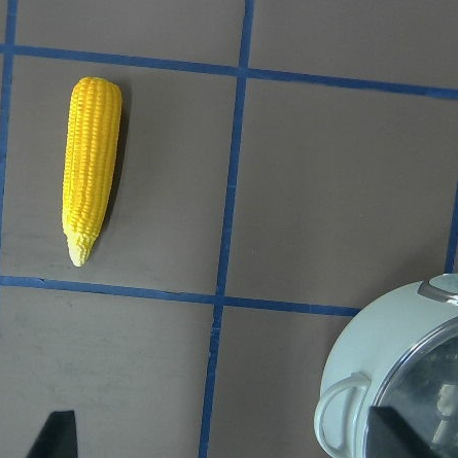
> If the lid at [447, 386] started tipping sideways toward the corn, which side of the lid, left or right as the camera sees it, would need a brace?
left
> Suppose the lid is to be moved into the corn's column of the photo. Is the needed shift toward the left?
yes
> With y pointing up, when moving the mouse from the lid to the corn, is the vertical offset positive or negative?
positive
